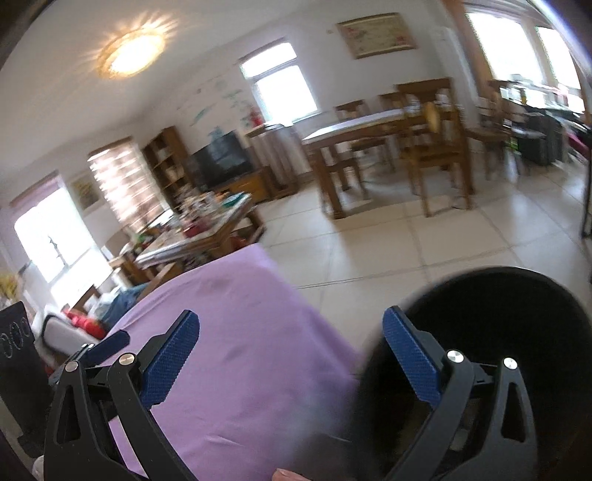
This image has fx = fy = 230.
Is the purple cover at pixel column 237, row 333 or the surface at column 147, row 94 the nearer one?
purple cover at pixel column 237, row 333

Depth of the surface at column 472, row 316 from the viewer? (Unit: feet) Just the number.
0.7

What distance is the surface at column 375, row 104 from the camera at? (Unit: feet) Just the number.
8.2

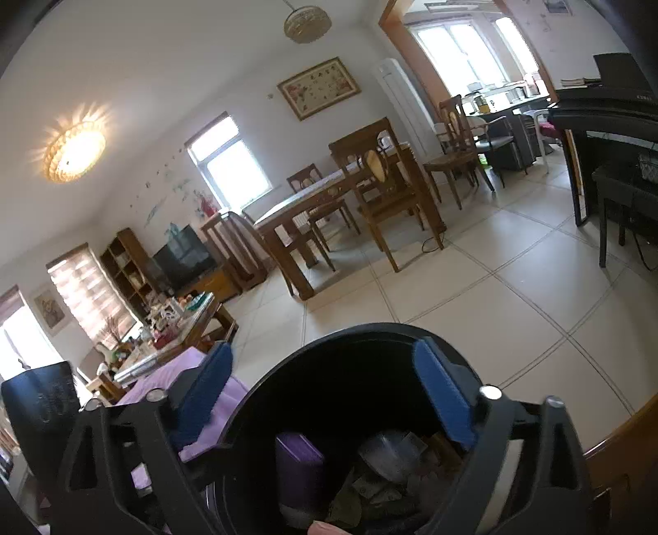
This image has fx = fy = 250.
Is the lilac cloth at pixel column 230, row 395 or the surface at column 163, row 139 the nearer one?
lilac cloth at pixel column 230, row 395

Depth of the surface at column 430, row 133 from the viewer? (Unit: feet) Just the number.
8.3

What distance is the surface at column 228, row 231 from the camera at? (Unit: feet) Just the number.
10.2

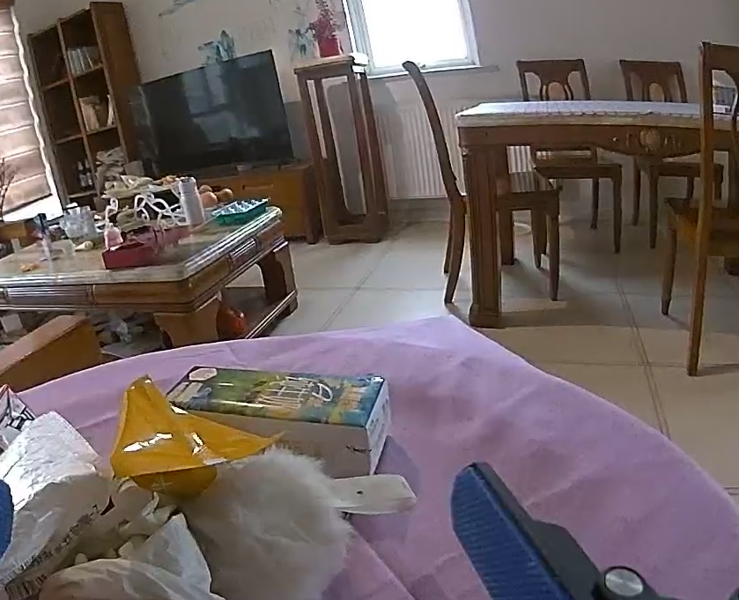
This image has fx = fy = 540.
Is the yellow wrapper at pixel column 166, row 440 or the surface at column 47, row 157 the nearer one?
yellow wrapper at pixel column 166, row 440

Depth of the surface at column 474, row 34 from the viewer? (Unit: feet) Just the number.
9.7

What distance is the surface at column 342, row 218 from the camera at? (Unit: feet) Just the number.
10.9

